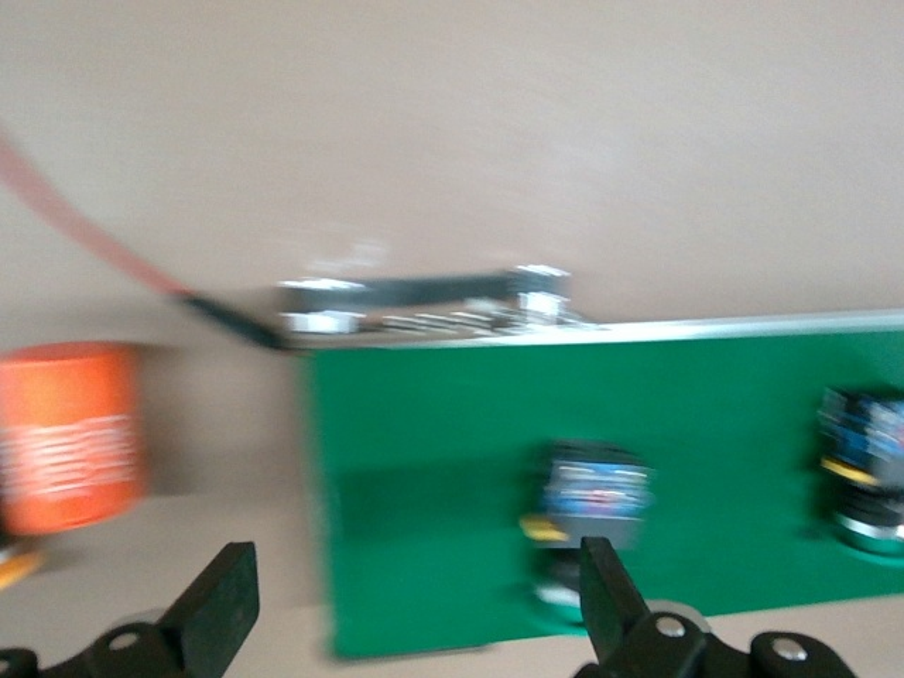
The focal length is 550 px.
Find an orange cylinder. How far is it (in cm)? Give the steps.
Pixel: (71, 458)
Edge pixels: (62, 344), (75, 526)
Apparent size = √((75 − 62)² + (526 − 344)²) = 182 px
Physical size ≈ 8.6 cm
Distance = focal length × physical size ÷ apparent size = 550 × 8.6 ÷ 182 = 26.0 cm
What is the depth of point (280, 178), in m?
0.270
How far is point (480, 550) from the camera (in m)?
0.252
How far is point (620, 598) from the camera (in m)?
0.117
